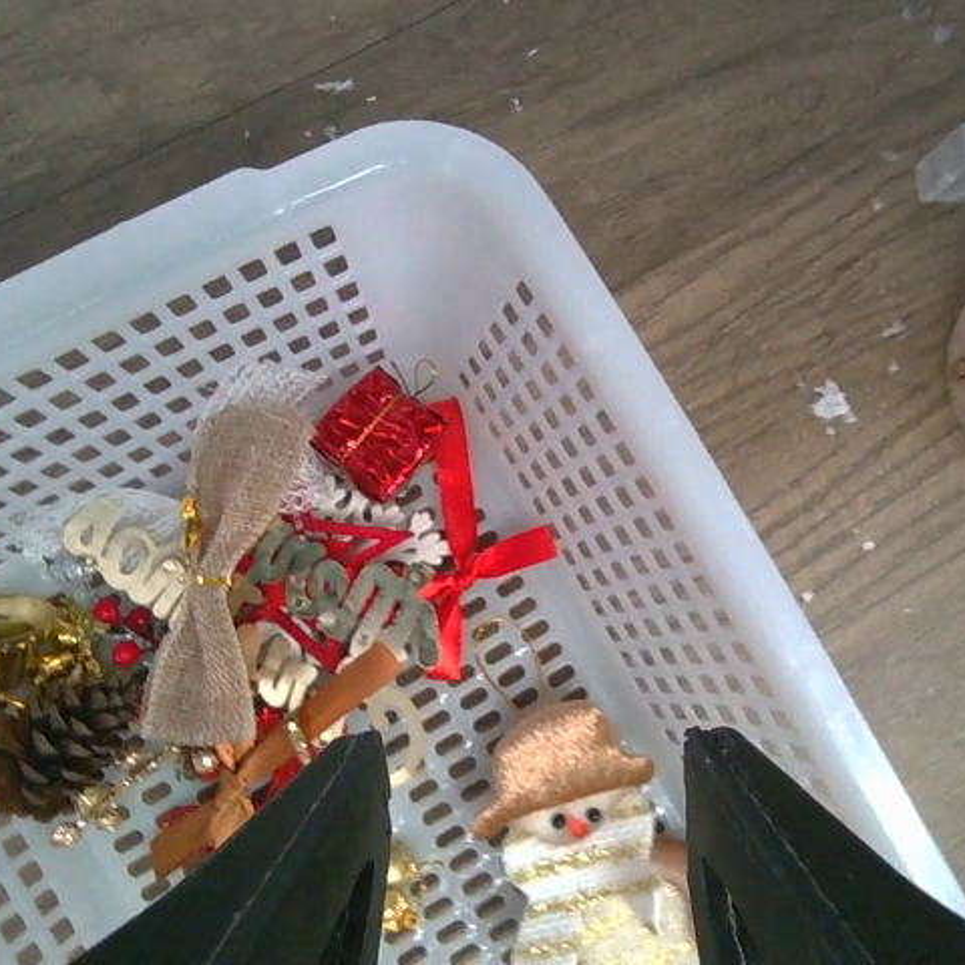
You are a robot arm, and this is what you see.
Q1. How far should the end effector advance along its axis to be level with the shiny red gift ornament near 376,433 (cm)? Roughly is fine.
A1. 17 cm

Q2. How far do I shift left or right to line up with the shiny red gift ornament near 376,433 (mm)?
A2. left by 50 mm

